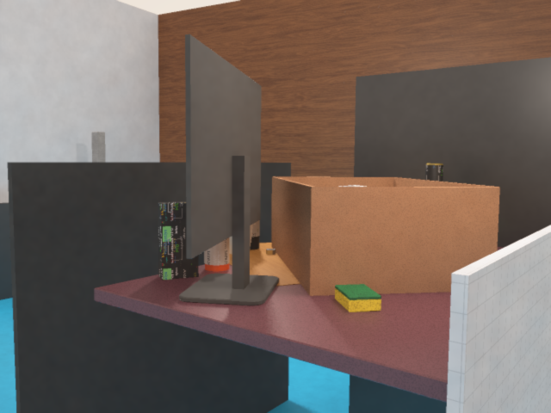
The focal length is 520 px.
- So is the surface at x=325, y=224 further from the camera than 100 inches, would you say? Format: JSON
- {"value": false}
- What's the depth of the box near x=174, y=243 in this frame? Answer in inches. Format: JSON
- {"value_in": 47.0}
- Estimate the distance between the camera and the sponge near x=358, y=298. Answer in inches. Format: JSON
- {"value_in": 37.2}
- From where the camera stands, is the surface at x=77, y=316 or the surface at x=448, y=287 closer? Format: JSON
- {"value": "surface at x=448, y=287"}
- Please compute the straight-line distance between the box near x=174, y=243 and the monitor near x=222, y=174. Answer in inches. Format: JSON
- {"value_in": 11.3}
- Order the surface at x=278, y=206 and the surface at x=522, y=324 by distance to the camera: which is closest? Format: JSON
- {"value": "surface at x=522, y=324"}
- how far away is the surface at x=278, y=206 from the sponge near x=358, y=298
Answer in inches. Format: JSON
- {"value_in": 23.1}
